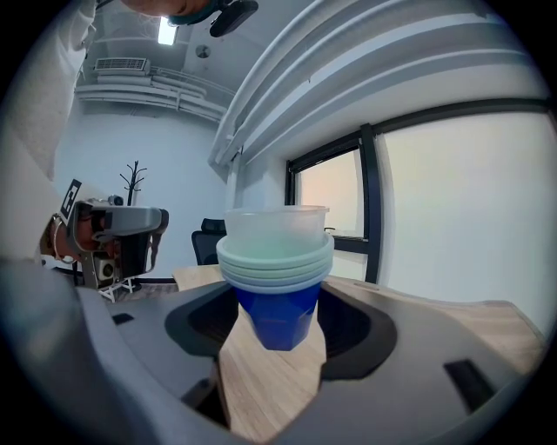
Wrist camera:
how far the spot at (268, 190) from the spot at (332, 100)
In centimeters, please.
Approximately 99.1 cm
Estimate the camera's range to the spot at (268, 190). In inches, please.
Approximately 53.4 in
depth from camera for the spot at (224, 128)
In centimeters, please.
Approximately 115.7 cm
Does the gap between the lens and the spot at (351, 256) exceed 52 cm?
Yes
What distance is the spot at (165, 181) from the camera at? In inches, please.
Approximately 61.0 in
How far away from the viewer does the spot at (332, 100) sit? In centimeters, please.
Approximately 72.9 cm
